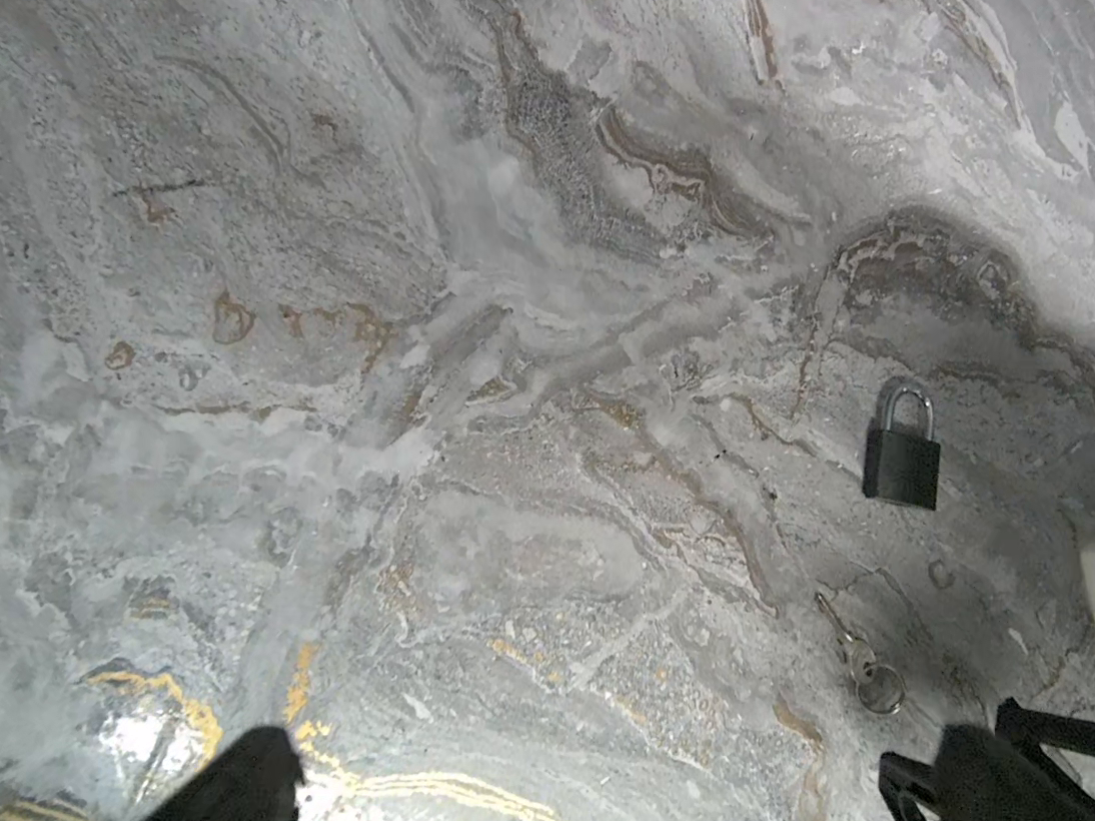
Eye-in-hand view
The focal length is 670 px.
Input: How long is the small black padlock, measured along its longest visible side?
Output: 51 millimetres
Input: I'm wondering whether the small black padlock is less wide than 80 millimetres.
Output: yes
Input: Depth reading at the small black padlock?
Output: 288 millimetres
